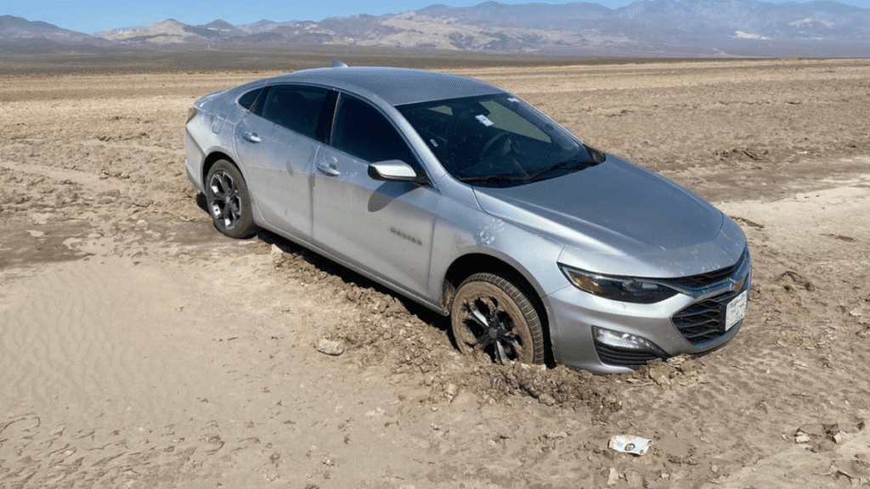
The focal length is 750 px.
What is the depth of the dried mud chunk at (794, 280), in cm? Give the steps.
Edge pixels: (780, 274), (813, 290)
Physical size ≈ 29.9 cm
Apparent size = √((813 − 780)² + (290 − 274)²) = 37 px
Depth = focal length × physical size / apparent size = 750 × 29.9 / 37 = 606.1 cm
